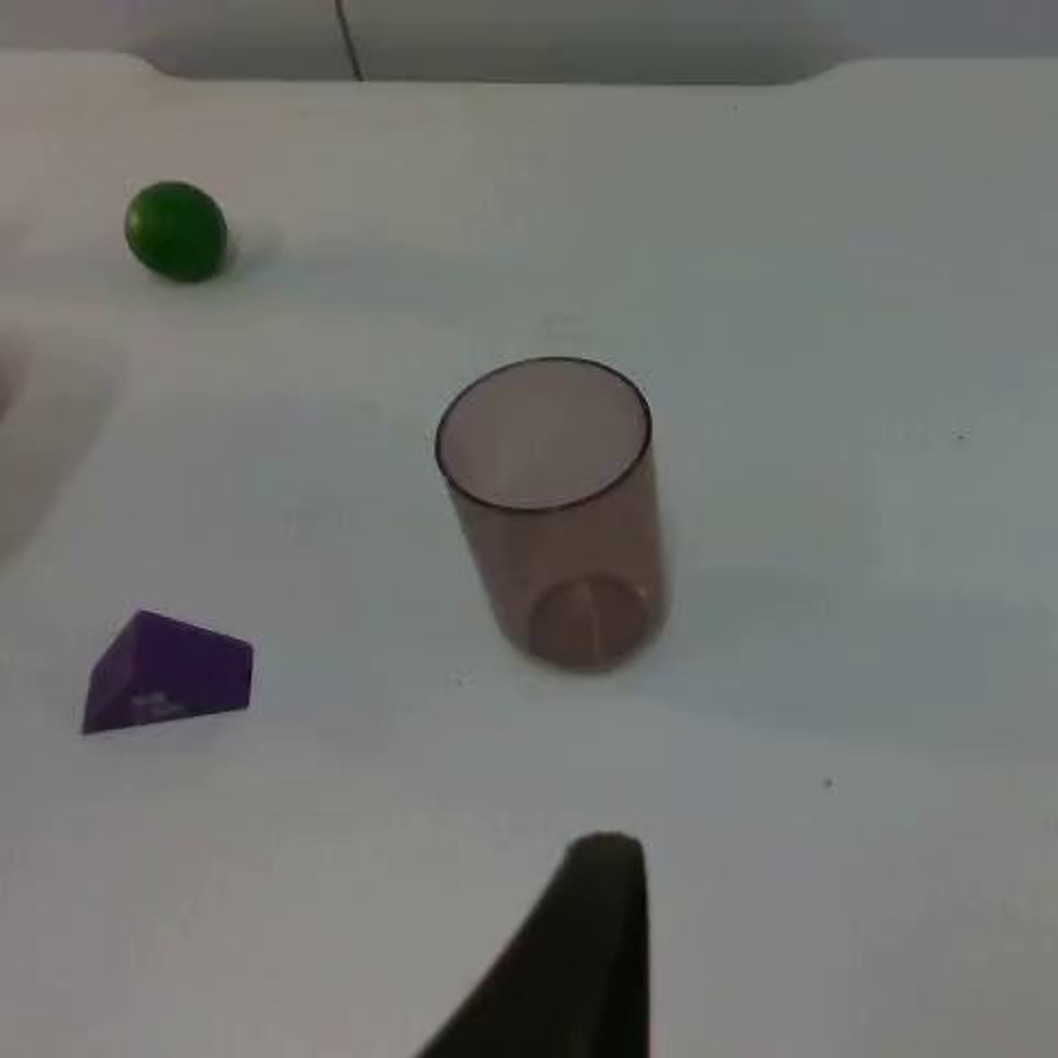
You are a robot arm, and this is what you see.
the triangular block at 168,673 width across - 38 millimeters.
